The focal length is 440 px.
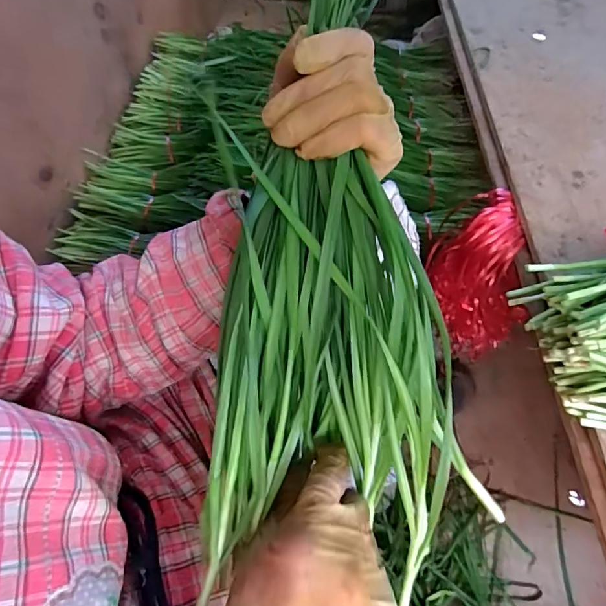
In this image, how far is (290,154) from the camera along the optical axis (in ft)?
0.81

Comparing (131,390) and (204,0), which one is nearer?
(131,390)

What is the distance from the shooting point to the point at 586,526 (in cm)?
69.5

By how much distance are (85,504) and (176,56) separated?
1.08 meters

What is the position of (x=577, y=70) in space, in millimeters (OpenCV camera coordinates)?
(421, -363, 681)

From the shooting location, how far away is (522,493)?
2.376 feet

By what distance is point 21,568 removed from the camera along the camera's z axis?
191 mm

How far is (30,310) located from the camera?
0.25m

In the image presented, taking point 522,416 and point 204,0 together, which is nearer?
point 522,416

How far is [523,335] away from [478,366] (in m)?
0.10

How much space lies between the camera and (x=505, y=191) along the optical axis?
0.56m

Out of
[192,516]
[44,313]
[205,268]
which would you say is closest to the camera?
[44,313]

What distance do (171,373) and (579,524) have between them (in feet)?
2.29

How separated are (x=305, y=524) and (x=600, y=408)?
30.7 centimetres

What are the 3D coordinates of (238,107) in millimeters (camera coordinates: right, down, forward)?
(-123, -368, 794)

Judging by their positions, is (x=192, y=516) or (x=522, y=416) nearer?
(x=192, y=516)

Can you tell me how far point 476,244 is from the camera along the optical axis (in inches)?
21.12

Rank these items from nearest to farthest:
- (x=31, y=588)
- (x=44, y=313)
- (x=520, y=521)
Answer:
(x=31, y=588) → (x=44, y=313) → (x=520, y=521)

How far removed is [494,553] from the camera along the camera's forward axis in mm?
683

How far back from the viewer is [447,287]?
59.2 cm

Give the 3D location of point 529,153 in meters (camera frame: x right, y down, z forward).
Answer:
(0.294, -0.198, 0.577)

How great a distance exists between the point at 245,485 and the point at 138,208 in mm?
612

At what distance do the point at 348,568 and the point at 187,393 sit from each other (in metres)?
0.22
